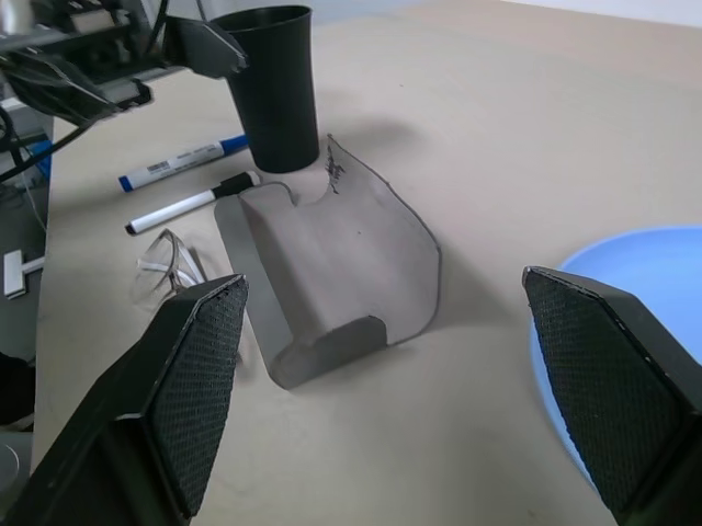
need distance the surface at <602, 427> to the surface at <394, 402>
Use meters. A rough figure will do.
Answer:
approximately 0.13 meters
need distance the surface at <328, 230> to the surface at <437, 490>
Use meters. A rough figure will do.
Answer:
approximately 0.18 meters
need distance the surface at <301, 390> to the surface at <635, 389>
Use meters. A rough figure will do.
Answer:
approximately 0.16 meters
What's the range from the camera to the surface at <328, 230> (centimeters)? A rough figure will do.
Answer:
approximately 30 centimeters
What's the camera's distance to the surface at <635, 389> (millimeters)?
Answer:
approximately 64 millimeters
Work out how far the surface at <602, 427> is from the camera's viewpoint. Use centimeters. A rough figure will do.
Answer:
approximately 7 centimeters
